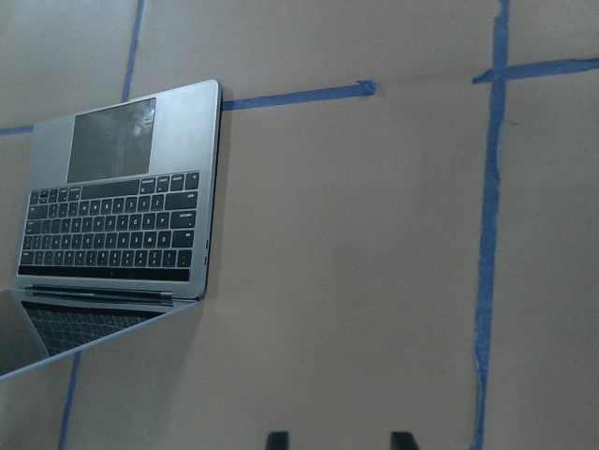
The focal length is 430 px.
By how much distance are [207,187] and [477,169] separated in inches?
9.14

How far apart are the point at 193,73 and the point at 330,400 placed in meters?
0.343

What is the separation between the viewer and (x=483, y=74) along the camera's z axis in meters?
0.309

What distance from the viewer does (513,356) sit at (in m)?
0.269

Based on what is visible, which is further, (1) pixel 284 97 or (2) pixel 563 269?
(1) pixel 284 97

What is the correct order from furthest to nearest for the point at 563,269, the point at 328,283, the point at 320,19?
the point at 320,19, the point at 328,283, the point at 563,269

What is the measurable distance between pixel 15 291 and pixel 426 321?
0.477 meters

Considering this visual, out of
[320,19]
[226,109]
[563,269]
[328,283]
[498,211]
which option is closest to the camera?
[563,269]

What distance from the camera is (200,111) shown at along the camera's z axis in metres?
0.424

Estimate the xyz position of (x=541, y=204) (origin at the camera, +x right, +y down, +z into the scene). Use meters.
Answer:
(0.154, -0.012, 0.276)

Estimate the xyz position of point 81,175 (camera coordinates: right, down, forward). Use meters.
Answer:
(-0.251, -0.055, 0.497)

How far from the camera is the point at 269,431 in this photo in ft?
1.107

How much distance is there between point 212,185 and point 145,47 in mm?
214

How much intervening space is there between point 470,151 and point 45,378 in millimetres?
489

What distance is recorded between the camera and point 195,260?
0.392 meters

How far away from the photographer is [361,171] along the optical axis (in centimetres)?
34.0

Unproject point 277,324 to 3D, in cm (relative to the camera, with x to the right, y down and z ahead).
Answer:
(-1.9, 8.2, 35.1)

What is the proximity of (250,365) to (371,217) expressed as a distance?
15.6cm

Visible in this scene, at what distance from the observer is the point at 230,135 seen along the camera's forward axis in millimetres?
411

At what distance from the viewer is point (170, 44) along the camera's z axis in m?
0.476

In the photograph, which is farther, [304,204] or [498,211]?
[304,204]

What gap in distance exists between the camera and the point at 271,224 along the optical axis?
14.59 inches

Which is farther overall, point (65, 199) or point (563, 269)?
point (65, 199)
